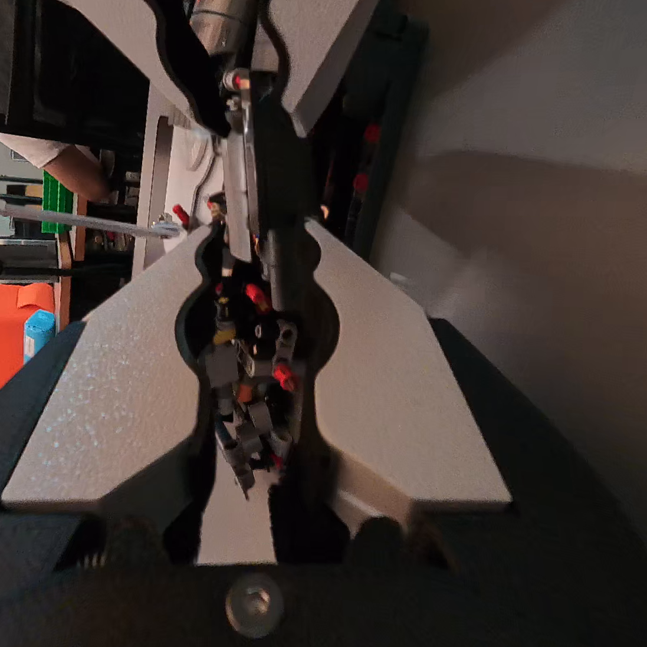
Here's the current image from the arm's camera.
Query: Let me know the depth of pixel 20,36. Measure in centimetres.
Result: ~78.2 centimetres
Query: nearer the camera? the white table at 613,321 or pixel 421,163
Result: The white table at 613,321
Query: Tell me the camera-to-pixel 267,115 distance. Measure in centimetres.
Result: ~13.0 centimetres
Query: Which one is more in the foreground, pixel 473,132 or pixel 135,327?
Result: Pixel 135,327
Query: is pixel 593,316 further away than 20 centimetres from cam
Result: No
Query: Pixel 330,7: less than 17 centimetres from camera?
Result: Yes
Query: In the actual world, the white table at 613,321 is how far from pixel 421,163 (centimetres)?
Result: ~7.0 centimetres
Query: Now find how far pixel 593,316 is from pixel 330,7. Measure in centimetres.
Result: ~8.2 centimetres
